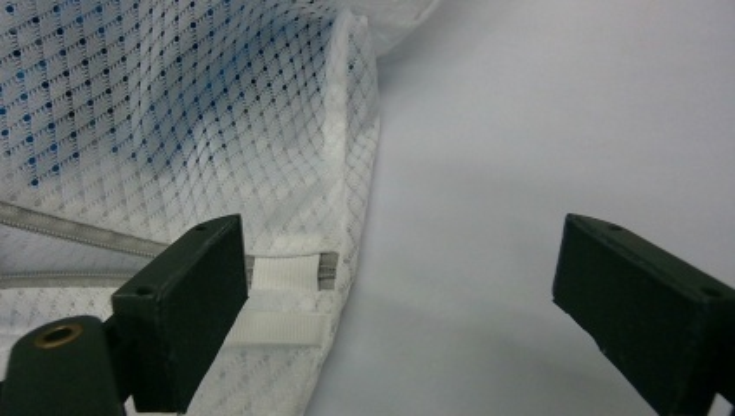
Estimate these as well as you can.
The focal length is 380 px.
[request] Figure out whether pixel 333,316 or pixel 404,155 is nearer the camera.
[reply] pixel 333,316
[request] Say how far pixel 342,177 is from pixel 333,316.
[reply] ~2.4 inches
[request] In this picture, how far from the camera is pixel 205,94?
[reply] ~6.9 inches
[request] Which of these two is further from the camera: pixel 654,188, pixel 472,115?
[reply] pixel 472,115
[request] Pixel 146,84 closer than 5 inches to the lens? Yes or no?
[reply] no
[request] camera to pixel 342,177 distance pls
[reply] ~6.2 inches
